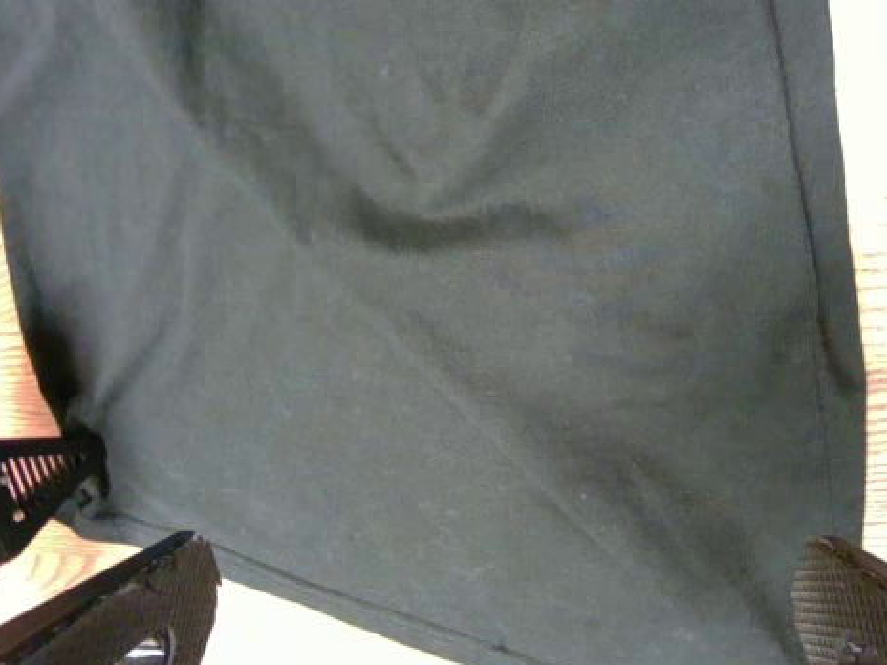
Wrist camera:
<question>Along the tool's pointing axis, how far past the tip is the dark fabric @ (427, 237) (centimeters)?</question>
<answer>Still 18.8 centimeters.</answer>
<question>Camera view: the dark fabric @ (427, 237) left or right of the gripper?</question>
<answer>I'd say left.</answer>
